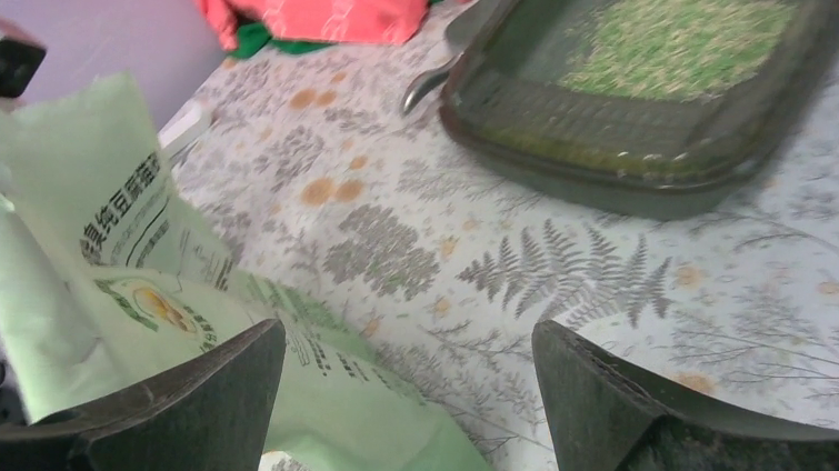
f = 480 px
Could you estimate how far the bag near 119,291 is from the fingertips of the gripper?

Estimated at 0.127 meters.

